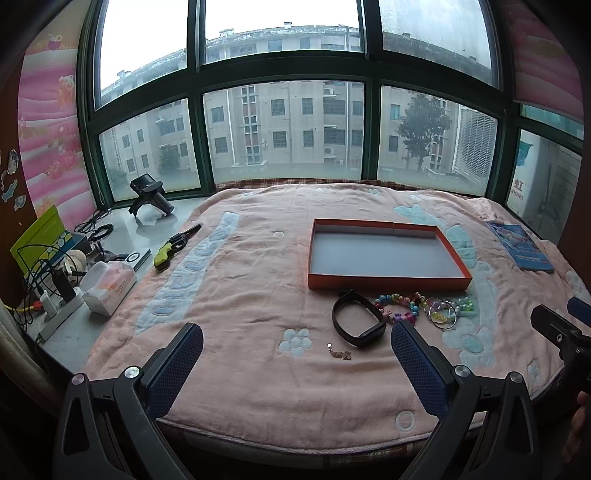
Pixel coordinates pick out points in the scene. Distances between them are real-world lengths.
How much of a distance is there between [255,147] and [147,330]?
0.677 metres

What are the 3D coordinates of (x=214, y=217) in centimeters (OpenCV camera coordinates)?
(-22.7, -11.0, 59.6)

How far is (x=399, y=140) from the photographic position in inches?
26.37

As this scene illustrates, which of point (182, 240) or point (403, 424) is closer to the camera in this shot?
point (403, 424)

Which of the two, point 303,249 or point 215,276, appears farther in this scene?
point 303,249

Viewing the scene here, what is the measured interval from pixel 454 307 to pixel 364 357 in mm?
183

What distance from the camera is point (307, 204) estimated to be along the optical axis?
0.633m

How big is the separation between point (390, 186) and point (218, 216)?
1.895 ft

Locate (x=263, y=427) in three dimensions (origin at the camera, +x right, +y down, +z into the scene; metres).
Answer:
(-0.034, 0.177, 0.186)

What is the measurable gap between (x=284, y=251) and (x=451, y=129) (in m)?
0.785

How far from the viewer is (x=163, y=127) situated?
66.4 cm

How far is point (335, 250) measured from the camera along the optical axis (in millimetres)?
445

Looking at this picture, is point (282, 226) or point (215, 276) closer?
point (215, 276)

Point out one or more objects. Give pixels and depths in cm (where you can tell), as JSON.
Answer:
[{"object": "shallow orange box", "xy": [388, 283], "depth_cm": 33.8}, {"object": "power strip", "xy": [59, 314]}, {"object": "small gold chain", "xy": [340, 353]}, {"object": "toy revolver", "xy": [176, 246], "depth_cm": 48.6}, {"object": "colourful bead bracelet", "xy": [399, 308]}, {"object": "black wristband", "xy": [355, 318], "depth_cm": 30.8}]

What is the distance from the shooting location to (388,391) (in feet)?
0.681

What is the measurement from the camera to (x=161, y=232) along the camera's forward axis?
603 millimetres

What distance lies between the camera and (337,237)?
1.588 ft

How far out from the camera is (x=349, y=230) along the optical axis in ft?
1.631
